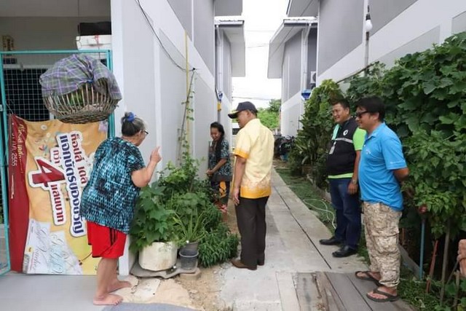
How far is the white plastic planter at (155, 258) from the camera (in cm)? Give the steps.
Opposite edges: (138, 256), (177, 256)
True size ≈ 37.6 cm
Size in pixels = 177 − 138 = 39 px
Focal length ≈ 340 px
Depth = focal length × true size ÷ size in pixels = 340 × 37.6 ÷ 39 = 327.8 cm
